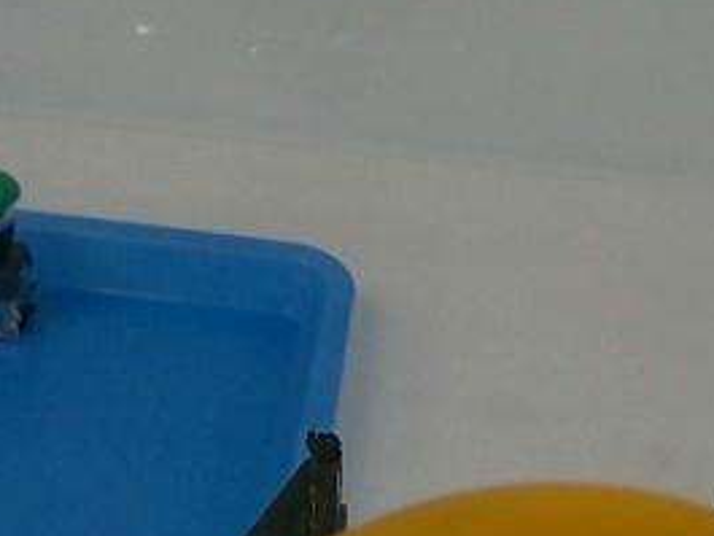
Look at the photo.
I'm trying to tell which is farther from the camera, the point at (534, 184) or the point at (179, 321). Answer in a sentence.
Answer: Between the point at (534, 184) and the point at (179, 321), the greater distance from the camera belongs to the point at (534, 184).
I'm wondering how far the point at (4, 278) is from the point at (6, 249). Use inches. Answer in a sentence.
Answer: Between the point at (6, 249) and the point at (4, 278), the distance is 0.5 inches.
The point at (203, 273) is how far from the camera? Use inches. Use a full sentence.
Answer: The distance from the camera to the point at (203, 273) comes out to 21.6 inches.
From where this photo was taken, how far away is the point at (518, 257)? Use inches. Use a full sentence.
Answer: The distance from the camera to the point at (518, 257) comes out to 24.2 inches.
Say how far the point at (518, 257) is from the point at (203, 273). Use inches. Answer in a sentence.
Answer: The straight-line distance between the point at (518, 257) and the point at (203, 273) is 7.2 inches.
